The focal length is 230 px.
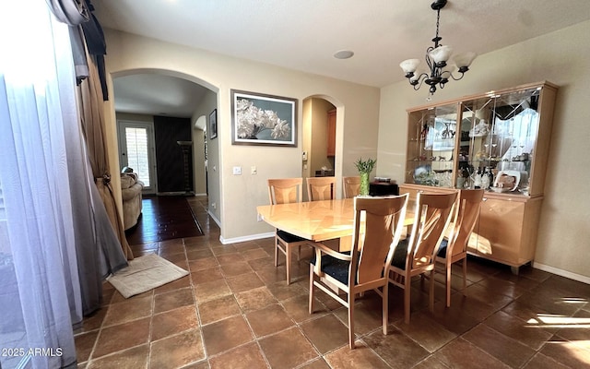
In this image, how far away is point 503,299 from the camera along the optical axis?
2.10 m

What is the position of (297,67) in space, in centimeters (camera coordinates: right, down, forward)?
(4, -179, 356)

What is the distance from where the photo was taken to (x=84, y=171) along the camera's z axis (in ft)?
6.11

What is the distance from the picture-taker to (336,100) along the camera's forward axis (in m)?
4.07

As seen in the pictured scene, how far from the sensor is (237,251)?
10.3 feet

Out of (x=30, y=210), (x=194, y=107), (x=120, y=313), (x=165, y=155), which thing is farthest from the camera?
(x=165, y=155)

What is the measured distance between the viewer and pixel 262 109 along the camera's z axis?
3434 millimetres

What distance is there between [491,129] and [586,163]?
89cm

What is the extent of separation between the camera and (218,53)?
311 cm

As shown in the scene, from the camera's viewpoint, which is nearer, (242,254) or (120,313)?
(120,313)

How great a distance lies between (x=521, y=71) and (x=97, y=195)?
4.79 meters

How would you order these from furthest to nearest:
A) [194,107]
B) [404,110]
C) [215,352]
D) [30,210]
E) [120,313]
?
1. [194,107]
2. [404,110]
3. [120,313]
4. [215,352]
5. [30,210]

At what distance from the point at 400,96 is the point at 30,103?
4.53m

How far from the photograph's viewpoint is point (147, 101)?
589 cm

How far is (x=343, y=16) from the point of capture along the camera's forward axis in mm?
2266

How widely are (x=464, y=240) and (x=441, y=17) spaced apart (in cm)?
215

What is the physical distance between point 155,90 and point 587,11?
249 inches

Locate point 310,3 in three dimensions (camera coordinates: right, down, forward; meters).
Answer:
(0.14, -1.63, 2.09)

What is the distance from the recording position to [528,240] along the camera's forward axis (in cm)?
259

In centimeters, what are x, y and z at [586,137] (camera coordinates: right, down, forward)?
(296, -47, 236)

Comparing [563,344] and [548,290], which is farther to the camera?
[548,290]

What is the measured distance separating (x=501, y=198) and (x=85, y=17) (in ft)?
13.5

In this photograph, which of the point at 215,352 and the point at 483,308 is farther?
the point at 483,308
